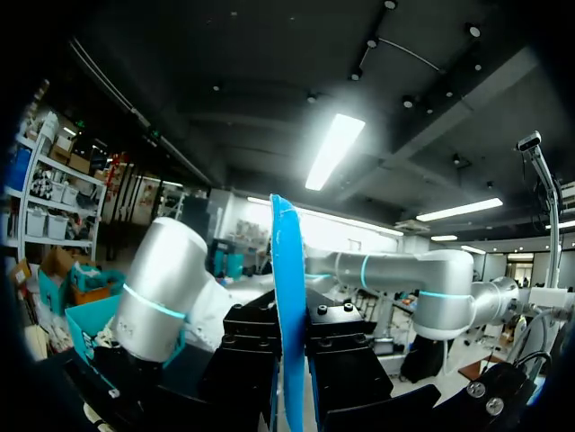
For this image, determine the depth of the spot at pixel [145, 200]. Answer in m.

around 3.373 m

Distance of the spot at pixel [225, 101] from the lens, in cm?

around 207.0 cm

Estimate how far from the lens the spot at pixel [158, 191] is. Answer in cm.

around 352.3 cm

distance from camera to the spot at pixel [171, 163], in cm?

around 360.9 cm

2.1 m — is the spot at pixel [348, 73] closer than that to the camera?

yes

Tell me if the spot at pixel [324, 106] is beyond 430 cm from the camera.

no

